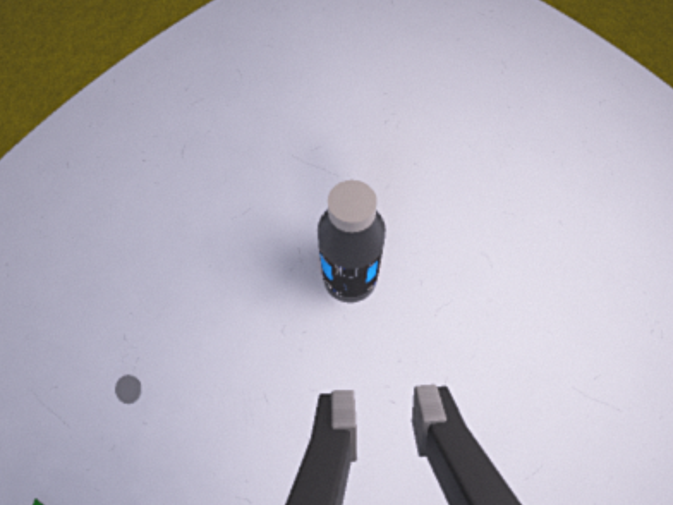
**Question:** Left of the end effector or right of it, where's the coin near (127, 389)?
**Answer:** left

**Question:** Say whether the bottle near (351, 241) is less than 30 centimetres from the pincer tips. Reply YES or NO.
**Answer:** YES.

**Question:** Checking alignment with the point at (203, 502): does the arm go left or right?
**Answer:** left

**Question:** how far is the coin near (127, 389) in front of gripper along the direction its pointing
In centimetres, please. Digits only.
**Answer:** 16.8

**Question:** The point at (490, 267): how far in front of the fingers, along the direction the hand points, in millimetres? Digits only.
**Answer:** 244

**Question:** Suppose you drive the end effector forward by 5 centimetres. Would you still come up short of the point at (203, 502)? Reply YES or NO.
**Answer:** YES.

